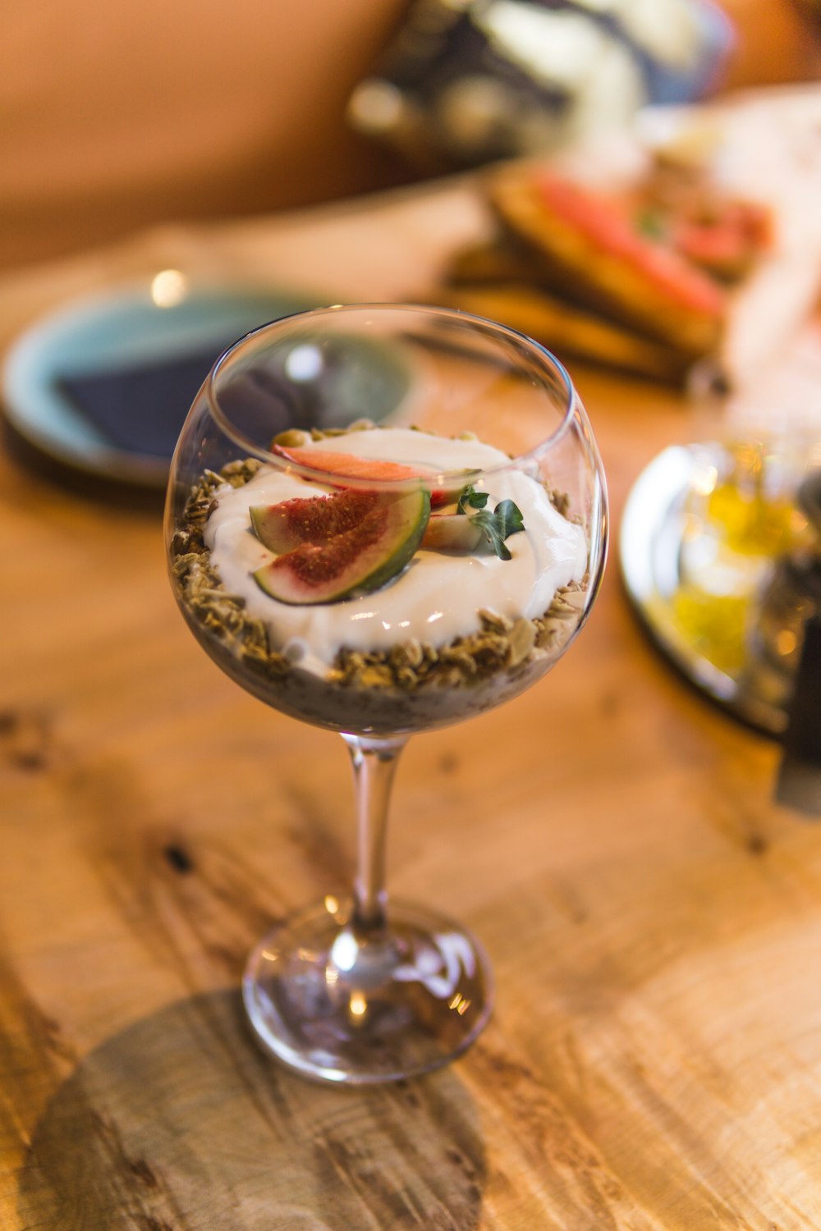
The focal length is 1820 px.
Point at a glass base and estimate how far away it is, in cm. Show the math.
Pixel: (369, 994)
Opposite edges: (243, 994), (491, 991)
Size in the image = sqrt((491 - 243)^2 + (994 - 991)^2) = 248 px
True size: about 7.3 cm
Depth = focal length * true size / size in the image = 1820 * 7.3 / 248 = 53.6 cm
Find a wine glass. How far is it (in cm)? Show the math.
Pixel: (382, 612)
Opposite edges: (364, 1080), (394, 304)
Size in the image = sqrt((394 - 364)^2 + (1080 - 304)^2) = 777 px
True size: about 19.4 cm
Depth = focal length * true size / size in the image = 1820 * 19.4 / 777 = 45.4 cm
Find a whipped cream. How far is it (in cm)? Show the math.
Pixel: (426, 580)
Opposite edges: (219, 569), (584, 543)
Size in the image = sqrt((584 - 219)^2 + (569 - 543)^2) = 366 px
True size: about 8.8 cm
Depth = focal length * true size / size in the image = 1820 * 8.8 / 366 = 43.8 cm
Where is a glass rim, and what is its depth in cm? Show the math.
Pixel: (394, 309)
Opposite edges: (202, 391), (575, 391)
Size in the image = 575 - 202 = 373 px
True size: about 9.3 cm
Depth = focal length * true size / size in the image = 1820 * 9.3 / 373 = 45.4 cm
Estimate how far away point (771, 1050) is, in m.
0.519
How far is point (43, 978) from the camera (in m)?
0.530
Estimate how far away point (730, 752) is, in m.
0.621
